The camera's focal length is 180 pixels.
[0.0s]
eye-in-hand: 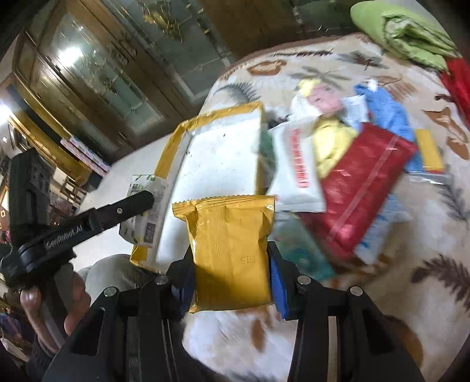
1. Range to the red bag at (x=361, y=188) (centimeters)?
about 14.7 centimetres
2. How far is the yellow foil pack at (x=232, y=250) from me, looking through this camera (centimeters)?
about 9.6 centimetres
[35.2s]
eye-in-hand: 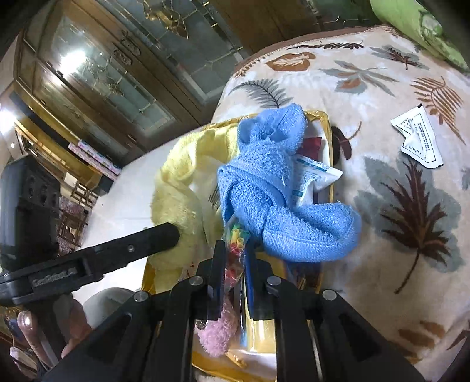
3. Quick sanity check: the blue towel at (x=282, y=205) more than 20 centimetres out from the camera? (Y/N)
N
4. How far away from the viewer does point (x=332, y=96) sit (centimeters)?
about 21.7 centimetres
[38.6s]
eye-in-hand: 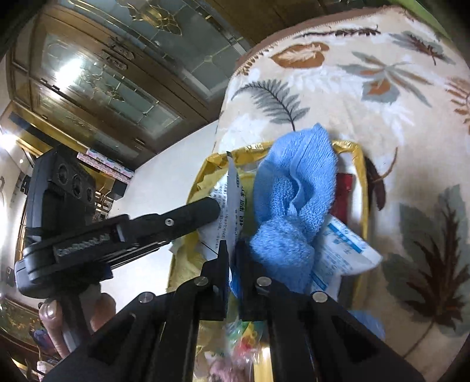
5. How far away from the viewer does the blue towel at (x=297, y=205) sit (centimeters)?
about 11.9 centimetres
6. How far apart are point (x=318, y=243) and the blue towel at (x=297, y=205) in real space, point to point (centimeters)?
about 3.0 centimetres
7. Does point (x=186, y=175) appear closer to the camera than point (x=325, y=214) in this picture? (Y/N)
N
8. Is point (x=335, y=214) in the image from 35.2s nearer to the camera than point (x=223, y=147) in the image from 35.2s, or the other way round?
point (x=335, y=214) in the image from 35.2s
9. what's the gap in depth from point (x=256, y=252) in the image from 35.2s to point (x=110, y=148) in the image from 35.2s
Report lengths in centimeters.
about 171.3 centimetres
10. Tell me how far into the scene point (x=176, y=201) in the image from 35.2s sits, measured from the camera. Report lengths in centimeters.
about 14.4 centimetres
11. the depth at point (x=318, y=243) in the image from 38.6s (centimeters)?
about 10.8 centimetres
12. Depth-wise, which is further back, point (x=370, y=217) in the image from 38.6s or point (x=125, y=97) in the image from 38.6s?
point (x=125, y=97) in the image from 38.6s
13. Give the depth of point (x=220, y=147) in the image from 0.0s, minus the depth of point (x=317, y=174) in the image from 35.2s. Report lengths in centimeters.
18.3 centimetres
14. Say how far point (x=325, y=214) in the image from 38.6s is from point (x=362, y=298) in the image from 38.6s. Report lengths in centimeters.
about 8.6 centimetres
